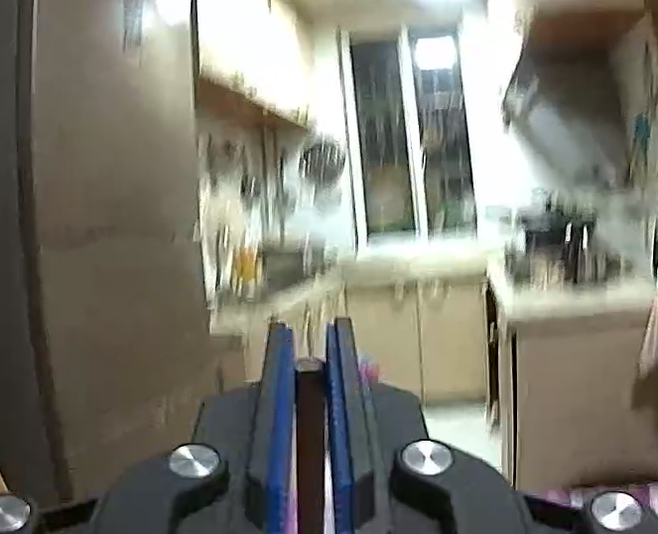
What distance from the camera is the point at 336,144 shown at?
11.924ft

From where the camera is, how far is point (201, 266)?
143.4 cm

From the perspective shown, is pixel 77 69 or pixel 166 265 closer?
pixel 77 69

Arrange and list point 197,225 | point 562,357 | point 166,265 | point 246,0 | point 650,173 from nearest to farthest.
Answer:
1. point 166,265
2. point 197,225
3. point 562,357
4. point 650,173
5. point 246,0

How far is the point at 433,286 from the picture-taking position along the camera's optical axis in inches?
125.16

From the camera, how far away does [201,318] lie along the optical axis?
1427 millimetres

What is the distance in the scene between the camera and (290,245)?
3199mm

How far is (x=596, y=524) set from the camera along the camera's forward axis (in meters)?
0.07

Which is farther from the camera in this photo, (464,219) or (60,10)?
(464,219)

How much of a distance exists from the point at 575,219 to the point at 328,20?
7.244 ft

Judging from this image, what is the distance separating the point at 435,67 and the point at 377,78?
36.7cm

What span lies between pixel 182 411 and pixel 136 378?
18.7cm

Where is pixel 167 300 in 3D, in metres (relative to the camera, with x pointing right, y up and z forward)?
(-0.348, -0.076, 1.287)

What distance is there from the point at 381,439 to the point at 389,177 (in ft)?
12.06

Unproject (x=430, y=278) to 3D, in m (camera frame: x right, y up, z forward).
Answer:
(0.532, -0.064, 3.185)

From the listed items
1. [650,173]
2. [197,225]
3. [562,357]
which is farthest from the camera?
[650,173]

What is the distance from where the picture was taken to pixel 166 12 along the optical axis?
4.227ft

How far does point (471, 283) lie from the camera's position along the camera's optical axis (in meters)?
3.11

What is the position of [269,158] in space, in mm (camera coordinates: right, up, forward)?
(-364, 663, 3681)

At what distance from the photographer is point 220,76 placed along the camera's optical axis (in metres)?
2.17

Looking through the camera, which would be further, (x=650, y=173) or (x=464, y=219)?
(x=464, y=219)

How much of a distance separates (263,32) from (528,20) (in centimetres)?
142.9

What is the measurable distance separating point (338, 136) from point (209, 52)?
1.67m
